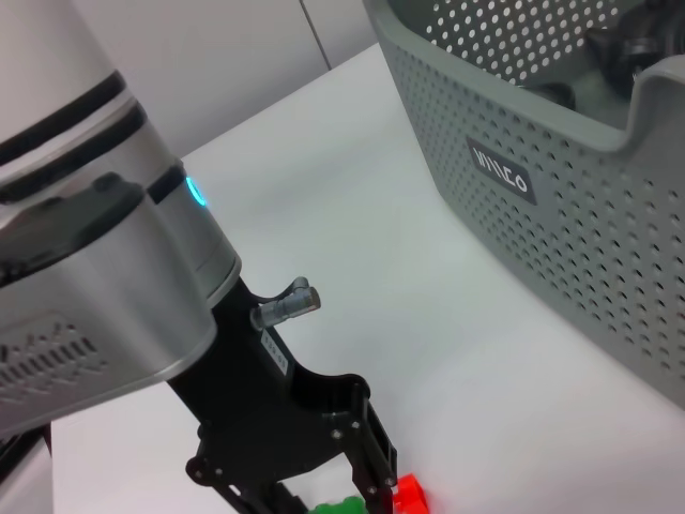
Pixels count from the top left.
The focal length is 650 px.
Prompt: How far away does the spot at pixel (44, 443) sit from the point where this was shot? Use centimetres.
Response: It's about 76.8 cm away.

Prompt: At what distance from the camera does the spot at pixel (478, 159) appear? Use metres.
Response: About 0.332 m from the camera.

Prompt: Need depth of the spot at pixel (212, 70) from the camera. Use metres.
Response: About 0.705 m from the camera.

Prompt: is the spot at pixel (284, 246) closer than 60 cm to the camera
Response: Yes

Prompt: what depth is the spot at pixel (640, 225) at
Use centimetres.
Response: Estimated at 23.5 cm.

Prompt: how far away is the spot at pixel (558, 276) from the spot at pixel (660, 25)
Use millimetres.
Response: I get 209 mm.

